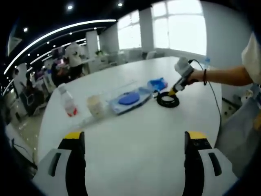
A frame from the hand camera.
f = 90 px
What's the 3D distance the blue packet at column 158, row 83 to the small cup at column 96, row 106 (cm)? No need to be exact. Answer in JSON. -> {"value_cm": 37}
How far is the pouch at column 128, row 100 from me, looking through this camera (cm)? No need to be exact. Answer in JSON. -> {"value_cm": 39}
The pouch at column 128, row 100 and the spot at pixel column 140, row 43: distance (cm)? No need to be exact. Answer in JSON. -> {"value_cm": 321}
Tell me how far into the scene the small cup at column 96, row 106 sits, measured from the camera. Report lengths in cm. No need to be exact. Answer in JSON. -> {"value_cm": 28}
